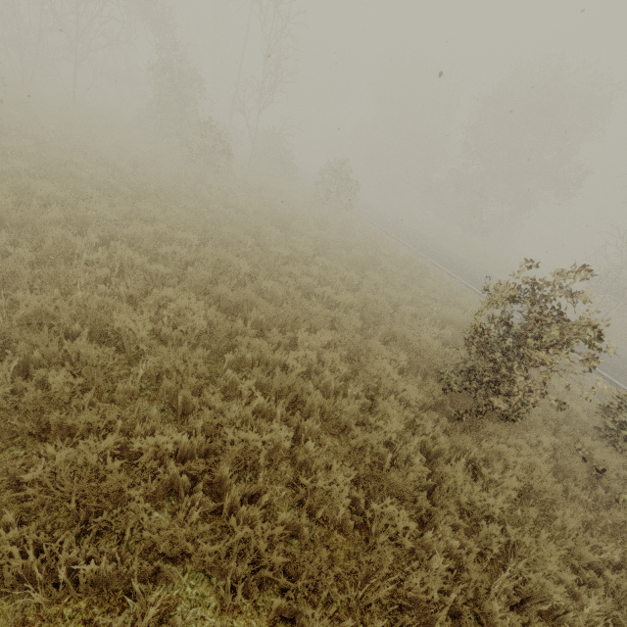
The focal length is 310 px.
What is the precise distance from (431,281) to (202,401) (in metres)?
11.1

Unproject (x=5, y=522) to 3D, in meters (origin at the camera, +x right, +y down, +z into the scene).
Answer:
(-2.47, 1.68, 2.52)

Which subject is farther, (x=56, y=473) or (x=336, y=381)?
(x=336, y=381)

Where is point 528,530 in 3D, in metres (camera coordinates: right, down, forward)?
(2.85, 2.87, 4.15)

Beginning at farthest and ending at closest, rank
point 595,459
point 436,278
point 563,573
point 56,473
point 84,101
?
1. point 84,101
2. point 436,278
3. point 595,459
4. point 563,573
5. point 56,473

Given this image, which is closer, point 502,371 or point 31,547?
point 31,547

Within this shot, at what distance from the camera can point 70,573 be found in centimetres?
248

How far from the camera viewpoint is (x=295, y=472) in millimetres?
3975

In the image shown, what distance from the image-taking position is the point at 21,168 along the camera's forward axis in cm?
830

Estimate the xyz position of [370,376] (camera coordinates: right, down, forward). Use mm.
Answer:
(1013, 1116, 5539)

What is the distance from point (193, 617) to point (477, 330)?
16.1ft

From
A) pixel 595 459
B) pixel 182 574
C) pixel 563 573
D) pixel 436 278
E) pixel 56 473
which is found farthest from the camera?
pixel 436 278

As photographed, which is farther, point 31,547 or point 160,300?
point 160,300

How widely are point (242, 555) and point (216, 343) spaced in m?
3.17

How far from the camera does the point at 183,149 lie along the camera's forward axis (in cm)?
1820

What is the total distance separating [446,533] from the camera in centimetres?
368

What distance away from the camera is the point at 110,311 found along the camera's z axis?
190 inches

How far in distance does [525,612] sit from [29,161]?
14147 mm

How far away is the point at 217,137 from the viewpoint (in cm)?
1688

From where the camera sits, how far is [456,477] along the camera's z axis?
4.06 m
